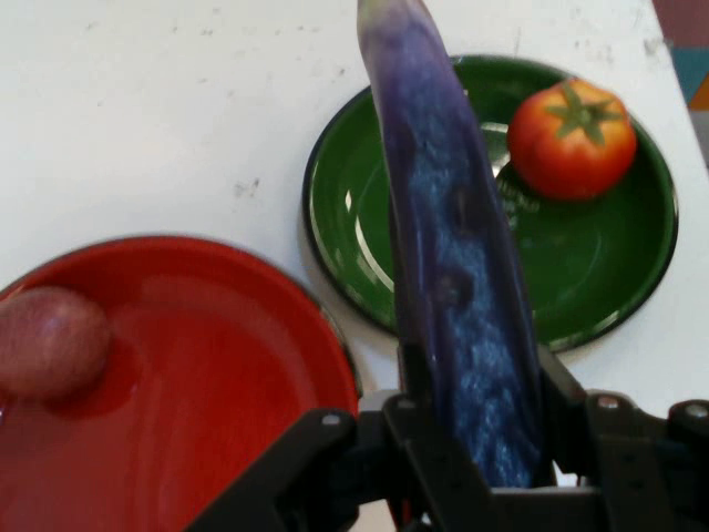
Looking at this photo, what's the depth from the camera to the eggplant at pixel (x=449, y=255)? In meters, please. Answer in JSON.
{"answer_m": 0.168}

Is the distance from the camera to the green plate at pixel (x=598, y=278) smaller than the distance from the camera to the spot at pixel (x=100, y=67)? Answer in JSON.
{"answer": true}

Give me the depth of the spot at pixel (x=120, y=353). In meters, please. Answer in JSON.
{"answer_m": 0.406}

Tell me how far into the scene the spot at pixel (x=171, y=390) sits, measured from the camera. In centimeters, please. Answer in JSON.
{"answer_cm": 39.4}

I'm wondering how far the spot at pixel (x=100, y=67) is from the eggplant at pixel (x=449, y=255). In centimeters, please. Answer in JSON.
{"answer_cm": 44.3}

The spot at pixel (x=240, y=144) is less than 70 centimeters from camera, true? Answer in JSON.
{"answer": true}

